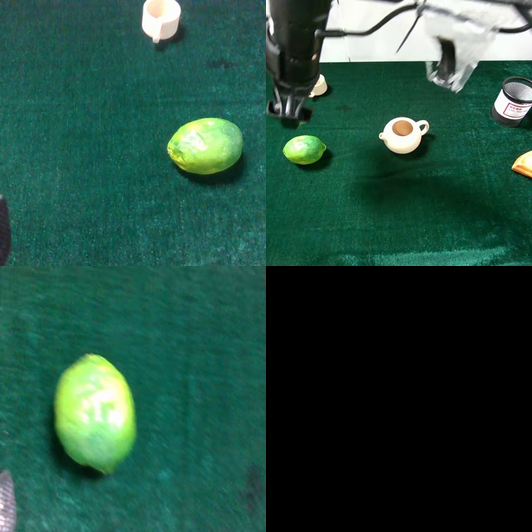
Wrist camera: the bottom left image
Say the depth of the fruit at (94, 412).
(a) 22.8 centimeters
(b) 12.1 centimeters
(a)
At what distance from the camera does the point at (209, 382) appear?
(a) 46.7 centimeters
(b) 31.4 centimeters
(b)
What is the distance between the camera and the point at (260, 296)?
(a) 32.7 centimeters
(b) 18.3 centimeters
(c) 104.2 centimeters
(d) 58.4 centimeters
(a)
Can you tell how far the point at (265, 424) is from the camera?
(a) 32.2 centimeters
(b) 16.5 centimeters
(a)
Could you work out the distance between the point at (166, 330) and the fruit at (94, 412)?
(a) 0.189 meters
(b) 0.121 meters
(b)
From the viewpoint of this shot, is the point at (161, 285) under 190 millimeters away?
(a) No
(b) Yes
(a)
